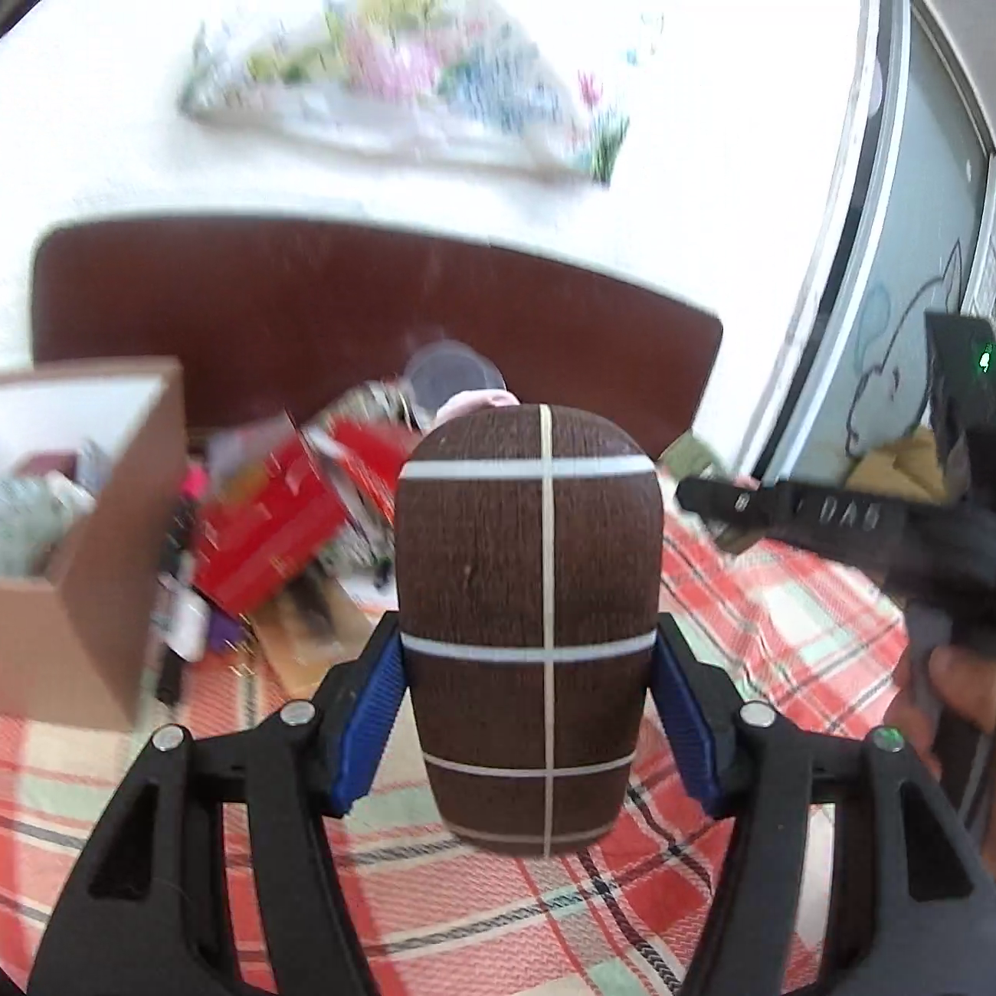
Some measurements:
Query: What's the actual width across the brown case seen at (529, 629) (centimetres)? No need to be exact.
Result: 6cm
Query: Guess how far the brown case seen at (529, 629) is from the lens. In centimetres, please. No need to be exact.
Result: 9cm
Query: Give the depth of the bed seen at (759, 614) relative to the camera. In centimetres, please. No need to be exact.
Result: 41cm
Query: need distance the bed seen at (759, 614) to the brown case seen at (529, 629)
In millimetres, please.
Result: 401mm
